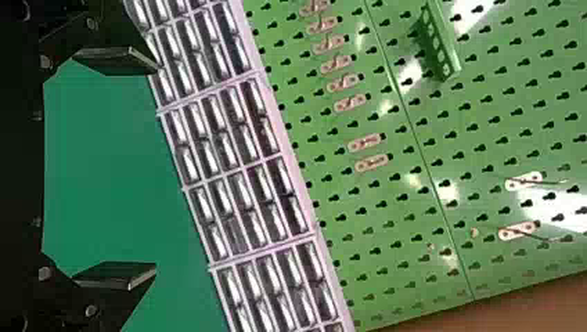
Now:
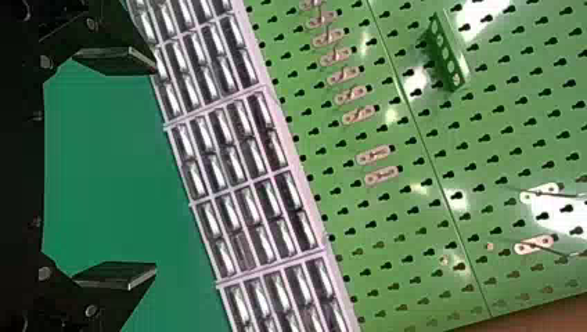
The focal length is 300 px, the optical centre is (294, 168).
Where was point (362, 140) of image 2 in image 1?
[353, 128]
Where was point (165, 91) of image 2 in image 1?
[158, 78]
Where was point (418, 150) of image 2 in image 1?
[408, 138]
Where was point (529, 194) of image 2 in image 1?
[514, 182]
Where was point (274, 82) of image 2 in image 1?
[267, 69]
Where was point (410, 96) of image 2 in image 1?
[401, 85]
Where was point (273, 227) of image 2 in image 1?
[265, 212]
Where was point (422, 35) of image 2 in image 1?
[414, 24]
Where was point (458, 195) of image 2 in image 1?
[446, 183]
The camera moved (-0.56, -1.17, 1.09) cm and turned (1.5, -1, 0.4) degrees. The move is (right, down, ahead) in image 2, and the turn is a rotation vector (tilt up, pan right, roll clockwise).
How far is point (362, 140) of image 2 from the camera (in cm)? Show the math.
In image 1: (353, 128)
Lens distortion: small
With the camera's turn undone = (353, 128) rotated by (-1.5, 1, -0.4) degrees = (358, 135)
Shift in y = 135 − 140 = -5 px, too small to triangulate
Estimated depth ≈ 69.5 cm
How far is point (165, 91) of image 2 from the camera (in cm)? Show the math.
In image 1: (158, 78)
Lens distortion: small
With the camera's turn undone = (158, 78) rotated by (-1.5, 1, -0.4) degrees = (165, 88)
Shift in y = 88 − 91 = -3 px, too small to triangulate
Estimated depth ≈ 60.4 cm
